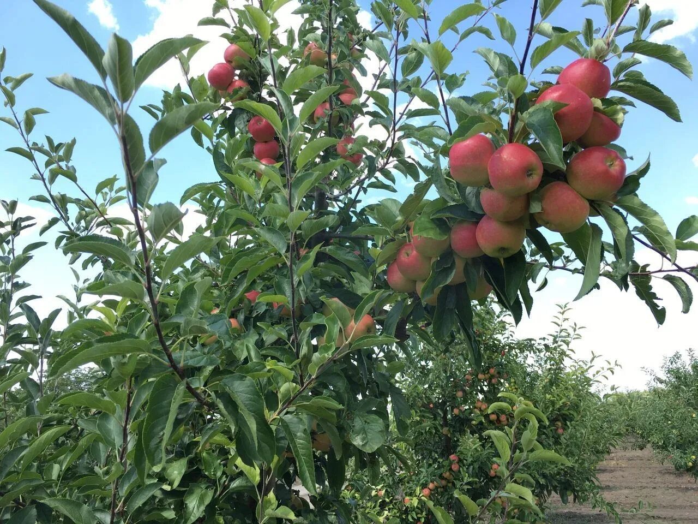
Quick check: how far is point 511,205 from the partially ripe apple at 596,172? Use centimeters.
10.1 centimeters
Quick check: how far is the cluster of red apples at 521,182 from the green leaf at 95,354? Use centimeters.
50.2 centimeters
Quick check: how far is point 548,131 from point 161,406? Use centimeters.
51.9 centimeters
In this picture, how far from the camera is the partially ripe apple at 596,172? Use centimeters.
84.9 centimeters
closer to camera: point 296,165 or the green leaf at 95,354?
The green leaf at 95,354
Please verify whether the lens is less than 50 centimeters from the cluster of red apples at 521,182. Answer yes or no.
No
